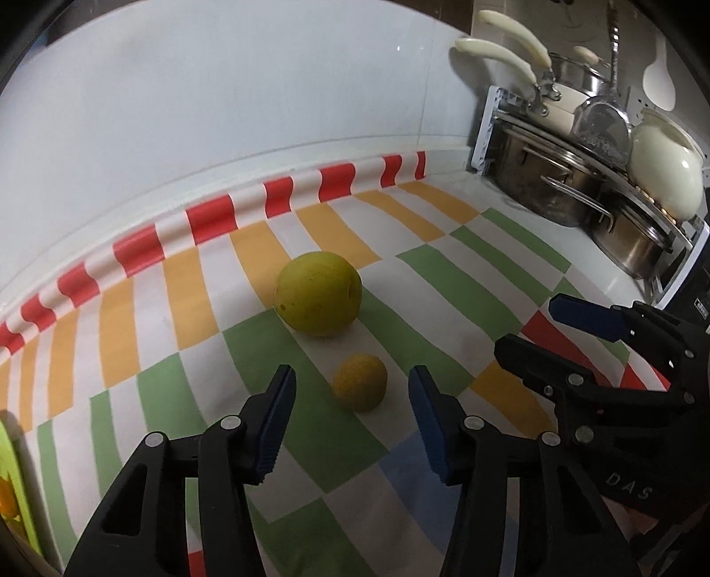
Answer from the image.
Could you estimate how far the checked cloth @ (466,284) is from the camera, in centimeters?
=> Around 20.6 centimeters
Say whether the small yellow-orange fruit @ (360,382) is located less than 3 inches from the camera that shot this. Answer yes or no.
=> No
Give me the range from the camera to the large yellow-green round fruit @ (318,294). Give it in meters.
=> Around 0.139 meters
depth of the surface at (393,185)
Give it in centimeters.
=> Around 32.1 centimeters
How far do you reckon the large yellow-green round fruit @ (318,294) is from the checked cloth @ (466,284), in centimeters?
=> Around 12.9 centimeters
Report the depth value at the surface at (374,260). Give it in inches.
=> Around 8.6 inches
